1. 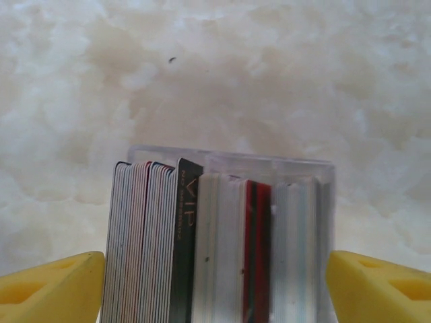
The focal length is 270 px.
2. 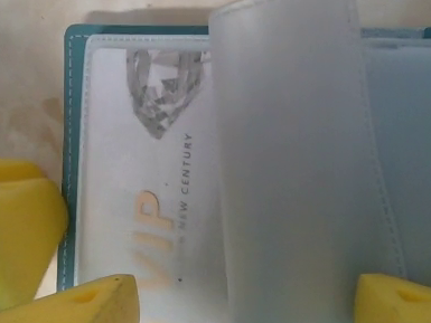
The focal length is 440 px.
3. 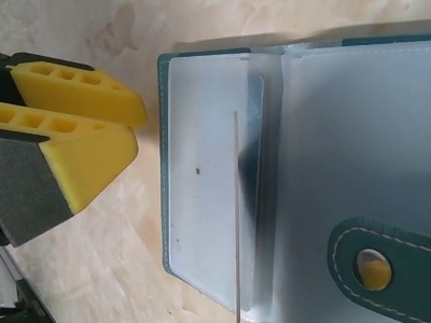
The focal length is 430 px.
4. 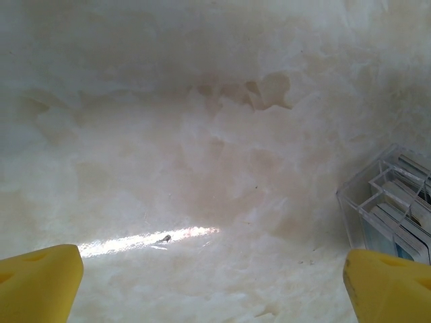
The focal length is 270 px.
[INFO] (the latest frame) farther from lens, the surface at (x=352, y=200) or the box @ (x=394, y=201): surface at (x=352, y=200)
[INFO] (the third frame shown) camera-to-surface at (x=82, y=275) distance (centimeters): 35.7
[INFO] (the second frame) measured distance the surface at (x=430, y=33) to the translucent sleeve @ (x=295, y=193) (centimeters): 4.3
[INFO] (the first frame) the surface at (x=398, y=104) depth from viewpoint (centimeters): 19.1
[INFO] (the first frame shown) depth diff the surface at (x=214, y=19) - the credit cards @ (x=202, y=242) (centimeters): 8.5
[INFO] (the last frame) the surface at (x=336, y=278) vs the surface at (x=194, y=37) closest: surface at (x=194, y=37)
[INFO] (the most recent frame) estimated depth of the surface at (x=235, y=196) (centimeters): 20.0
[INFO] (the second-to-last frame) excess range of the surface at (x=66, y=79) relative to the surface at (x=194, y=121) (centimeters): 4.7
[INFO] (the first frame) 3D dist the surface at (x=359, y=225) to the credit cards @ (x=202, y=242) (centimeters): 12.6
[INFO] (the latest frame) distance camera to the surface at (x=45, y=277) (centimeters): 7.5
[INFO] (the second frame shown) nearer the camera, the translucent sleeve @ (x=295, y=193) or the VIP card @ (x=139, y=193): translucent sleeve
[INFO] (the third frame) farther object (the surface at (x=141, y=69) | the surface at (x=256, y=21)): surface at (x=141, y=69)
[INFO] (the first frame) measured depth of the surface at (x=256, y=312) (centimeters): 11.1
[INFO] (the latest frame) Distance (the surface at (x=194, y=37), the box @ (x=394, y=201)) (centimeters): 20.3
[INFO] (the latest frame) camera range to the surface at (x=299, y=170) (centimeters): 22.4
